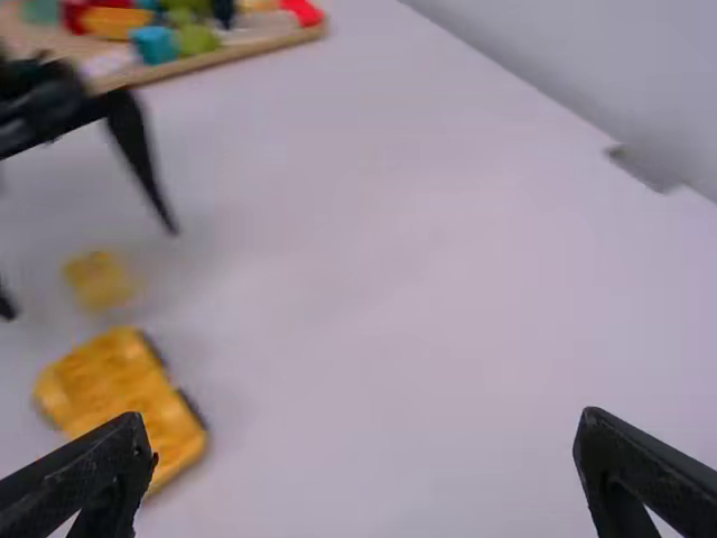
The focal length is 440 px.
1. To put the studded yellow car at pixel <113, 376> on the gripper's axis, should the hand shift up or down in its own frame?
Down
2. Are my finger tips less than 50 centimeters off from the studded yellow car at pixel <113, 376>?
Yes
